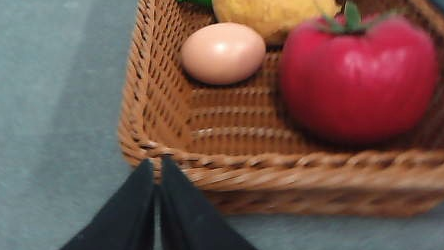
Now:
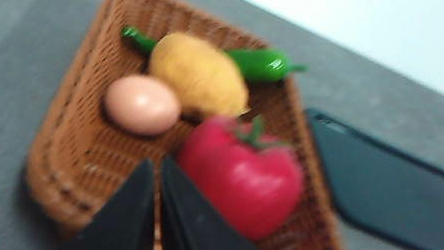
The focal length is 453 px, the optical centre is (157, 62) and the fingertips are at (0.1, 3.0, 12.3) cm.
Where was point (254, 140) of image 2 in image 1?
[354, 25]
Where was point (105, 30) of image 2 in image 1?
[153, 0]
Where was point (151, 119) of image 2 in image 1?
[237, 62]
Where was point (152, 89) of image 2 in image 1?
[225, 34]
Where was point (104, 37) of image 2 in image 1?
[155, 8]
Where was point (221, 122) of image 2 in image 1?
[308, 25]
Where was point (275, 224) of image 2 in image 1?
[422, 102]
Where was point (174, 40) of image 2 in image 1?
out of view
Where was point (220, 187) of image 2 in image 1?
[335, 88]
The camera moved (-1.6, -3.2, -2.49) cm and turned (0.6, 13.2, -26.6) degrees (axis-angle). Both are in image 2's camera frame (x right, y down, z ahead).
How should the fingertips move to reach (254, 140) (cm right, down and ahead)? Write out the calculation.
Match in image 1: (354, 25)
Lens distortion: small
With the camera's turn undone = (354, 25) rotated by (-0.6, -13.2, 26.6) degrees = (238, 95)
Shift in y = 95 - 140 = -45 px
Pixels from centre = 95 - 62 = 33 px
Depth = (focal length * move down - pixels from centre * move ahead) / shift = (453 * (-3.2) - 33 * (-2.49)) / (-45) = (-1449.6 - (-82.17)) / (-45) = -1367.43 / (-45) = 30.4 cm
Right of the camera = (x - centre x) * depth / focal length = (254 - 157) * 30.4 / 453 = 6.5 cm
Down from the camera = (y - centre y) * depth / focal length = (140 - 62) * 30.4 / 453 = 5.2 cm
From the fingertips = (right, down, depth) - fingertips = (6.5, 5.2, 30.4) - (0.1, 3.0, 12.3) = (6.4, 2.2, 18.1) cm
Between the fingers? no
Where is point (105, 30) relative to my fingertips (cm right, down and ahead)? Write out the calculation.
Match in image 1: (153, 0)
Lens distortion: small
With the camera's turn undone = (153, 0) rotated by (-0.6, -13.2, 26.6) degrees = (79, -16)
Shift in y = -16 - 30 = -46 px
Pixels from centre = -16 - 62 = -78 px
Depth = (focal length * move down - pixels from centre * move ahead) / shift = (453 * (-3.2) - (-78) * (-2.49)) / (-46) = (-1449.6 - 194.22) / (-46) = -1643.82 / (-46) = 35.7 cm
Right of the camera = (x - centre x) * depth / focal length = (105 - 157) * 35.7 / 453 = -4.1 cm
Down from the camera = (y - centre y) * depth / focal length = (30 - 62) * 35.7 / 453 = -2.5 cm
From the fingertips = (right, down, depth) - fingertips = (-4.1, -2.5, 35.7) - (0.1, 3.0, 12.3) = (-4.2, -5.5, 23.4) cm
Between the fingers? no
